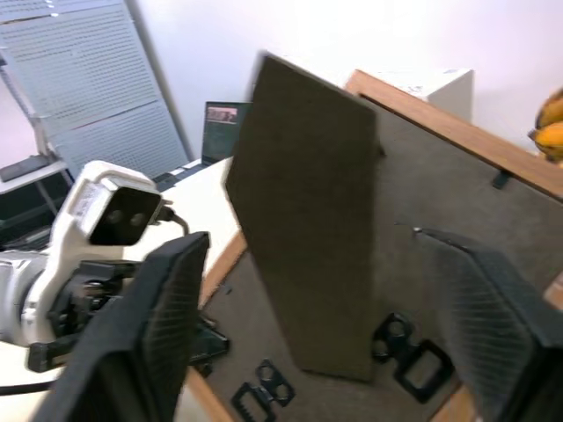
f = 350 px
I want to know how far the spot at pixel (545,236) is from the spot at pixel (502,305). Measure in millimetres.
around 90 mm
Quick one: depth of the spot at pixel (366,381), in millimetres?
around 158 mm
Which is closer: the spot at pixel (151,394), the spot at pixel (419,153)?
the spot at pixel (151,394)
